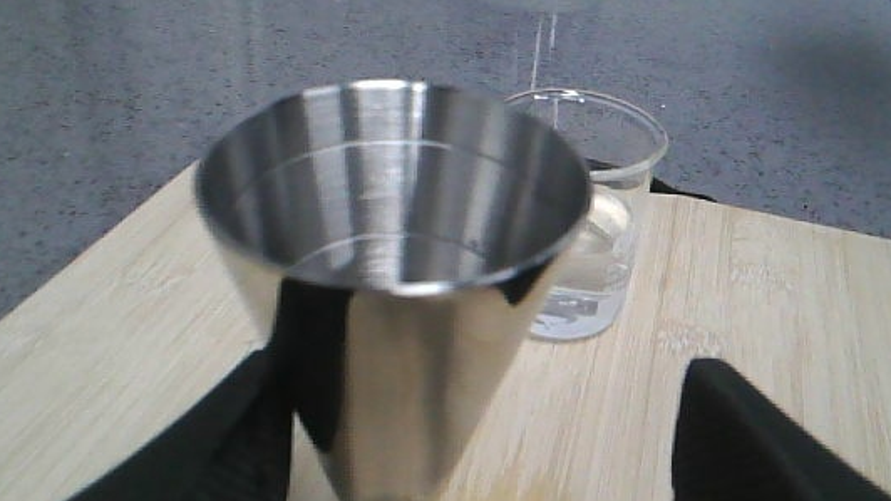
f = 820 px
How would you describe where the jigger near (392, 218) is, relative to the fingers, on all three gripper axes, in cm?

left 1.4 centimeters, up 2.3 centimeters, forward 1.5 centimeters

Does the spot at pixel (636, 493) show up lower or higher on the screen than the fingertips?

lower

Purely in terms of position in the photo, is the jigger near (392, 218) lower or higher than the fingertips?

higher

